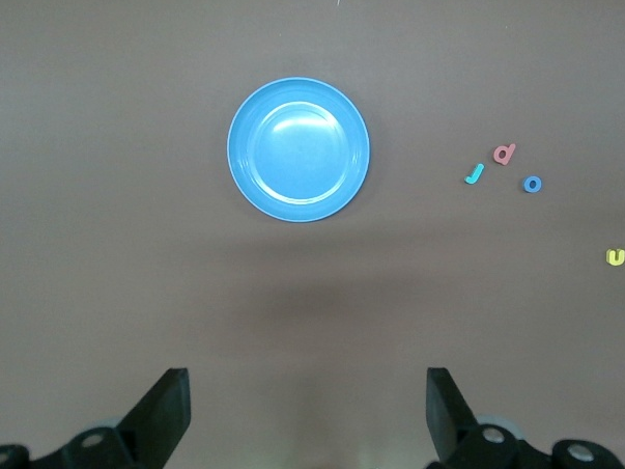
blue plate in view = yep
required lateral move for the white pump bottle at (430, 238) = not found
